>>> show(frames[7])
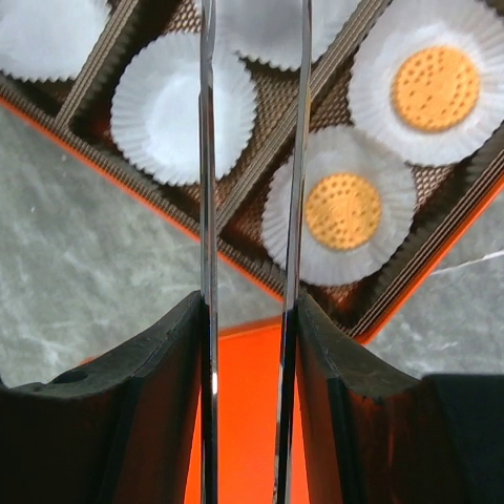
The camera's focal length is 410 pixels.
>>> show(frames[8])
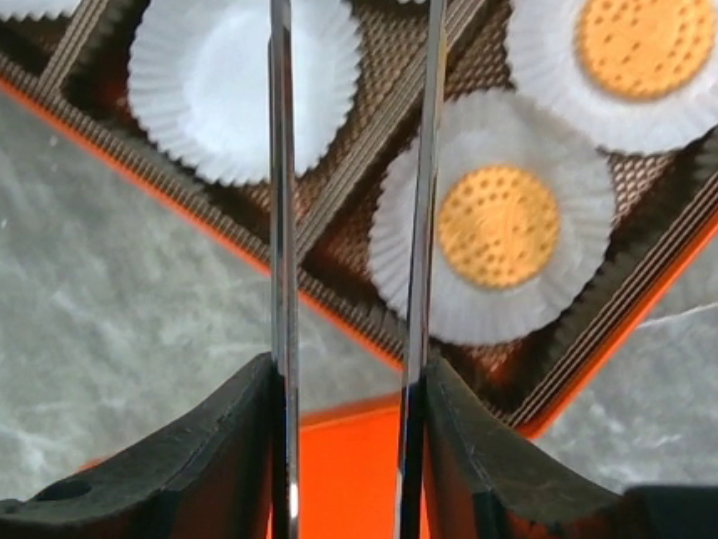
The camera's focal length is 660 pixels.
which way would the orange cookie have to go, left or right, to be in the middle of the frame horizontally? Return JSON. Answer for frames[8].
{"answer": "left"}

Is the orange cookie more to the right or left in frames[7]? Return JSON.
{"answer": "right"}

